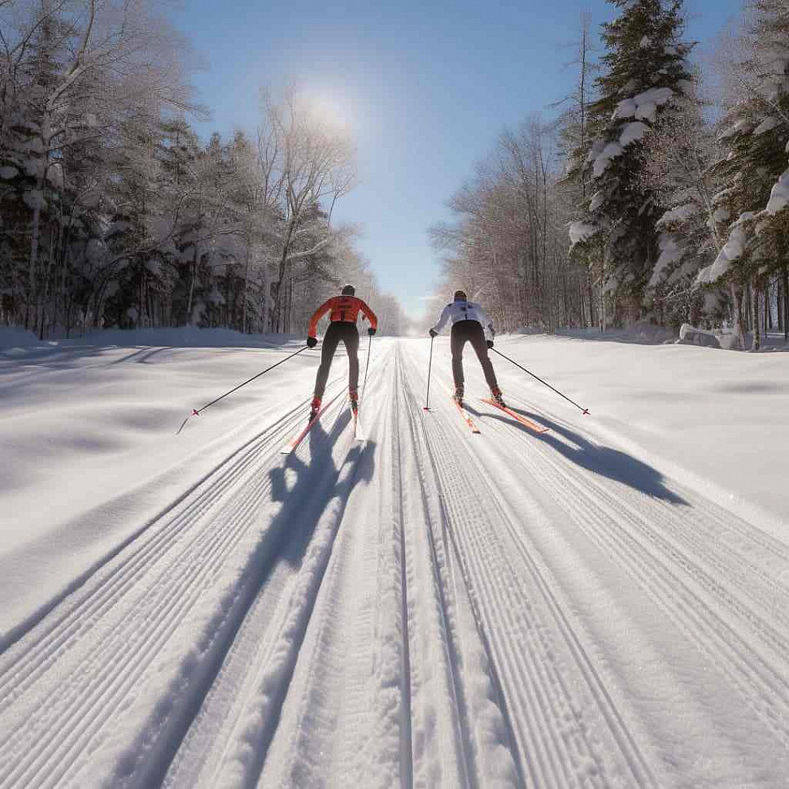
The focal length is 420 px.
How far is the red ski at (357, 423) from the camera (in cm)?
474.0
